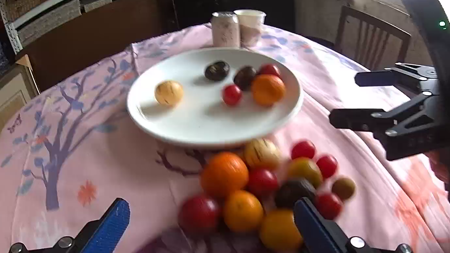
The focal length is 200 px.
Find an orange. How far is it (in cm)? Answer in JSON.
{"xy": [267, 89], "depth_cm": 25.2}
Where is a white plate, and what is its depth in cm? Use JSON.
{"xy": [201, 125], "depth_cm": 26.2}
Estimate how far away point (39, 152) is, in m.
0.26
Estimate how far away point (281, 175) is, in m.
0.21
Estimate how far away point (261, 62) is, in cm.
33.9
